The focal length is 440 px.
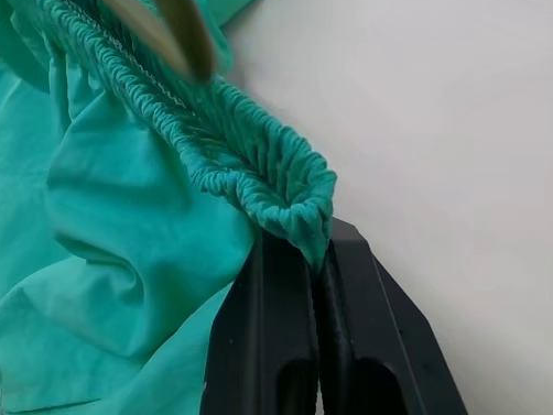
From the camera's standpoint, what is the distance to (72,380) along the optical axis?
0.418 feet

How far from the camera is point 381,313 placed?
6.5 centimetres

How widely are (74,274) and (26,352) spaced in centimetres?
3.2

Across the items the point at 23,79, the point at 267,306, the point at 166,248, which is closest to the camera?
the point at 267,306

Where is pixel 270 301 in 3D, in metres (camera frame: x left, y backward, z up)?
(0.001, -0.064, -0.013)

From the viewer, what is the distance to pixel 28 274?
0.172 m

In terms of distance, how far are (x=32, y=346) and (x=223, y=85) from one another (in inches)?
4.53

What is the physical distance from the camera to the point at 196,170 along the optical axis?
8.2cm

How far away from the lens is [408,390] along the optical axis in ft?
0.191

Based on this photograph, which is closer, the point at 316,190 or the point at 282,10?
the point at 316,190

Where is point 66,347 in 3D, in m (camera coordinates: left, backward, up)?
(0.066, -0.134, -0.044)

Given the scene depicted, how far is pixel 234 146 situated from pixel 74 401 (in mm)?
92

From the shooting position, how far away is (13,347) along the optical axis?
0.475ft

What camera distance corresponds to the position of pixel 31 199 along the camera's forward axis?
0.659ft

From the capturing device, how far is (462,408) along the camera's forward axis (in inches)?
2.32

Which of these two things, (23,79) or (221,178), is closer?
(221,178)

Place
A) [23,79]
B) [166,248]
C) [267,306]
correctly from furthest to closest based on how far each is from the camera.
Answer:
[23,79] > [166,248] > [267,306]

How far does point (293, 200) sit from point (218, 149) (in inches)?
0.80

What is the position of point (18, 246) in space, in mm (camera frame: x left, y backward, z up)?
(116, -188, -17)

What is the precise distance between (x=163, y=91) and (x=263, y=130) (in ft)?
0.096

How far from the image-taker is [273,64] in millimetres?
231

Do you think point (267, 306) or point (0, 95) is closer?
point (267, 306)

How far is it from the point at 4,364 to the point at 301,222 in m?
0.132
